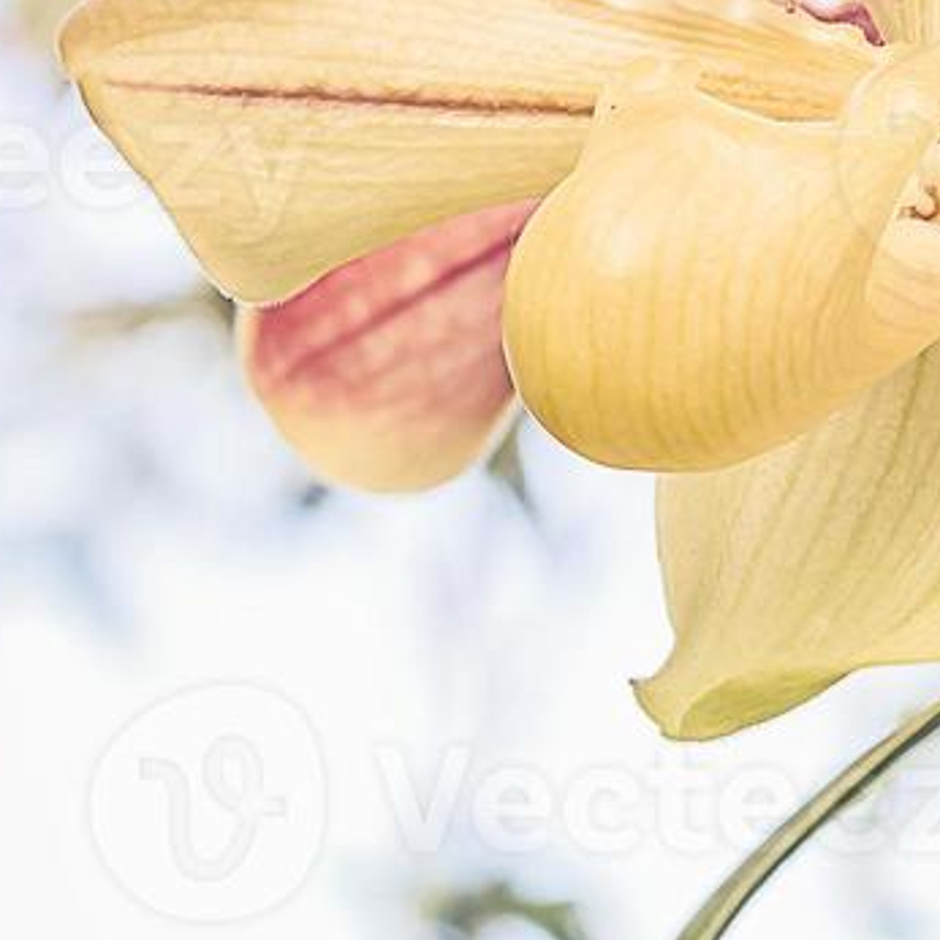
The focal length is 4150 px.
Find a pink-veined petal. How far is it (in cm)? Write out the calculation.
Position in the image: (403, 85)
Endpoints: (93, 110), (868, 44)
Span in the image = sqrt((868 - 93)^2 + (110 - 44)^2) = 778 px
Actual span: about 5.5 cm
Distance from the camera = focal length * actual span / span in the image = 4150 * 5.5 / 778 = 29.3 cm
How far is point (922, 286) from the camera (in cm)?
27.0
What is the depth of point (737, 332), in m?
0.270
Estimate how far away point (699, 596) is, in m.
0.296
